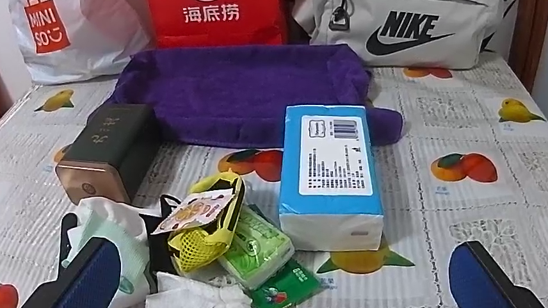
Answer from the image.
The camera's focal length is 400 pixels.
Q1. When swapping the blue tissue pack near (x=328, y=174) and the crumpled white tissue near (x=194, y=299), which object travels toward the left of the frame: the blue tissue pack near (x=328, y=174) or the crumpled white tissue near (x=194, y=299)?
A1. the blue tissue pack

Q2. In the picture, if the blue tissue pack near (x=328, y=174) slid a little to the left, would the sideways gap between the blue tissue pack near (x=328, y=174) and the crumpled white tissue near (x=194, y=299) widen?
A2. no

